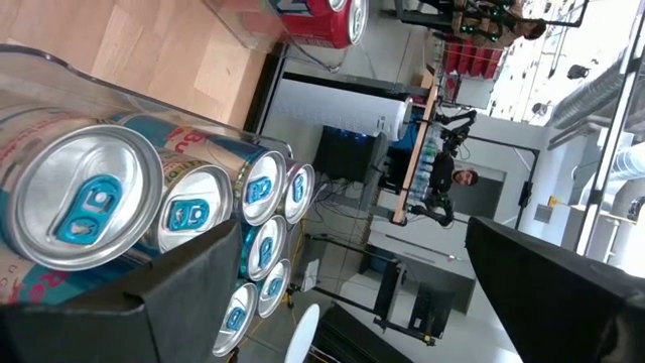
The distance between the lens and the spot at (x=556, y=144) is 3.75 m.
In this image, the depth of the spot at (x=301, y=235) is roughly 2.95 m.
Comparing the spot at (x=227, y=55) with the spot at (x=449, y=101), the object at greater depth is the spot at (x=449, y=101).
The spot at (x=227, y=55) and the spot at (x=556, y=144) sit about 4.43 m from each other.
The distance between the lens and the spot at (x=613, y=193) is 2.81 m.
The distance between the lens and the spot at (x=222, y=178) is 0.18 m.
